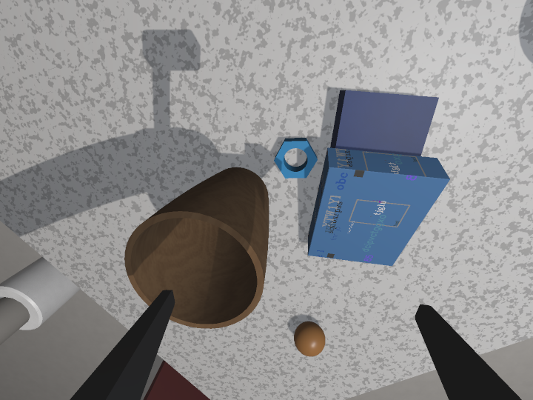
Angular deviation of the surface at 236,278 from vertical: 4°
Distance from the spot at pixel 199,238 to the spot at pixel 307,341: 0.201m
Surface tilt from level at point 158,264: 87°
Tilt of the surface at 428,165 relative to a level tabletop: 69°
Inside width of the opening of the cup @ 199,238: 0.088m
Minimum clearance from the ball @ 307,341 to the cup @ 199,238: 0.158m
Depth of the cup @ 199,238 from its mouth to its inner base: 0.138m
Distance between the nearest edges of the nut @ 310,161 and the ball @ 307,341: 0.209m
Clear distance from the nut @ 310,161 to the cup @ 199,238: 0.025m
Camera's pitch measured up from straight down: 23°
